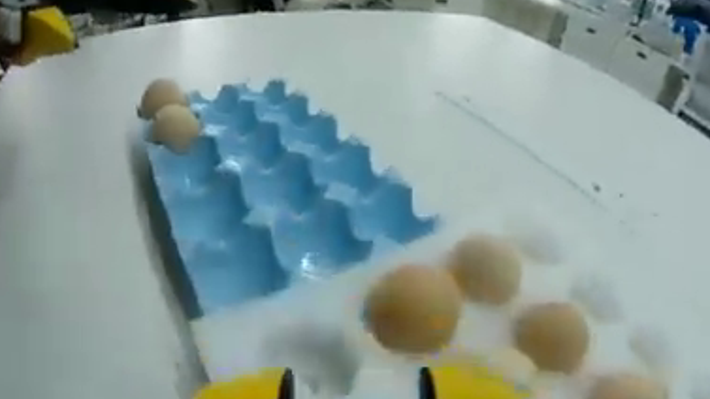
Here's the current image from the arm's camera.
With pixel columns counted from the left edge, is the blue moulded egg tray located at <236, 241>'s column minus the centre column negative or positive?
A: negative
B: positive
A

Stitching this image onto the right end of a panorama, would the blue moulded egg tray located at <236, 241> sit nearer the stitch line than the far edge?
A: no
B: yes
B

